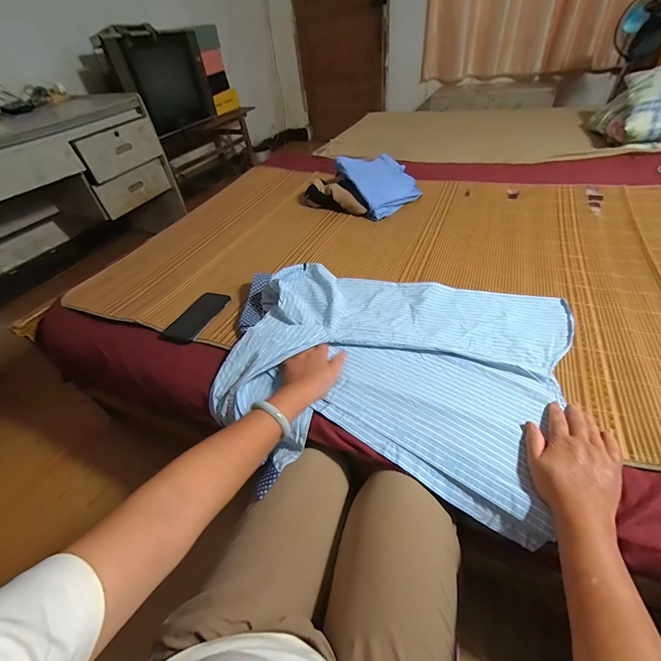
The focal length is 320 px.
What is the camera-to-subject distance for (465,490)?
1.451ft

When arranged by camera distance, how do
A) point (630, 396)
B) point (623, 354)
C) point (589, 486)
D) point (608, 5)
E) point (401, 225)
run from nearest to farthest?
point (589, 486) → point (630, 396) → point (623, 354) → point (401, 225) → point (608, 5)

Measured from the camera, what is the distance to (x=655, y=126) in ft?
3.421

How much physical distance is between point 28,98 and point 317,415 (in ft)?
7.538

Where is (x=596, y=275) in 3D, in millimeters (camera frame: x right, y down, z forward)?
(607, -125, 726)

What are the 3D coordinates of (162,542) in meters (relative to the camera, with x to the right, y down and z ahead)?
(-0.163, 0.206, 0.308)

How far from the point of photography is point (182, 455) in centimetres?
38.5

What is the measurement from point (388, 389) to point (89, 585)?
422mm

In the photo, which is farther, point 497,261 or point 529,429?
point 497,261

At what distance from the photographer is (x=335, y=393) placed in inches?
21.44

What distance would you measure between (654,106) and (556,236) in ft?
2.347

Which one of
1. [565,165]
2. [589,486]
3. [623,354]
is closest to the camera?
[589,486]

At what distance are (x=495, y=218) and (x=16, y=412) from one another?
197.5 cm

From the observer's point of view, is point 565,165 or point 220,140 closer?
point 565,165

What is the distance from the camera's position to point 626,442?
44.2 cm

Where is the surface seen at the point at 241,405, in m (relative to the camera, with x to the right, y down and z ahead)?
(-0.158, 0.133, 0.561)

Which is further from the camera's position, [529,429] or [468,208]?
[468,208]

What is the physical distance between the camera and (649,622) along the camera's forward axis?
0.280 m

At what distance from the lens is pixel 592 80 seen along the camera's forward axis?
1963 millimetres

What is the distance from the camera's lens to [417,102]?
2.365 meters

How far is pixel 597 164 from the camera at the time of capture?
3.521 ft

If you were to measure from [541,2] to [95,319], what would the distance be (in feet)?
9.129

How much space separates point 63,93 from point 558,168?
2272 mm
